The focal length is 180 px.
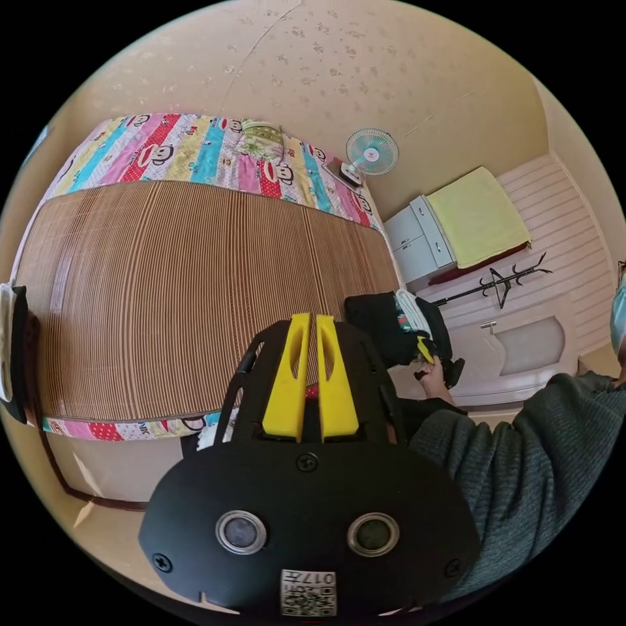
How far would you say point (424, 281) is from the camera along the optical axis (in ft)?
6.829

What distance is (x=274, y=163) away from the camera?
32.85 inches

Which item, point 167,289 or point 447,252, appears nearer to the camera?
point 167,289

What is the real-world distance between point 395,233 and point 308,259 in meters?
1.950

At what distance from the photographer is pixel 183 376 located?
43.2cm

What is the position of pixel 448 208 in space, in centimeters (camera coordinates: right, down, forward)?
(161.6, -132.6, 163.3)

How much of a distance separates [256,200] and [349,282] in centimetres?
59.5

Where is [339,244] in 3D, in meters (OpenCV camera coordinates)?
(0.129, -0.400, 0.937)

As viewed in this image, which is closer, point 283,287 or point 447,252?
point 283,287

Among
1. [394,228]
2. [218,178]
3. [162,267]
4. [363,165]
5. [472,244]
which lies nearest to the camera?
[162,267]

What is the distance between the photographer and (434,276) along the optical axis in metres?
1.967

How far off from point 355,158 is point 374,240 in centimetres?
71.8

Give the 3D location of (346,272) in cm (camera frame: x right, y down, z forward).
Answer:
(15.8, -23.2, 90.6)

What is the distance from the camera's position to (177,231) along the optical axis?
1.613ft

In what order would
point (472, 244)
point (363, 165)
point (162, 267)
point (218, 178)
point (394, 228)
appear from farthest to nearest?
point (394, 228)
point (472, 244)
point (363, 165)
point (218, 178)
point (162, 267)

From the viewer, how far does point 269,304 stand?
2.110 feet

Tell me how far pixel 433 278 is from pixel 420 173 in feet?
4.266

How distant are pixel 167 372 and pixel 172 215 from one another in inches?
21.50

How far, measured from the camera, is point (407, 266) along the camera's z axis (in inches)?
81.74

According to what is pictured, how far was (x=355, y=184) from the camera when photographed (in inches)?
49.15

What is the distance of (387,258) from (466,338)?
5.954 ft

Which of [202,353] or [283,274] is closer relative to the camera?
[202,353]

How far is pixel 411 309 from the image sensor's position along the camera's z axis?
896mm
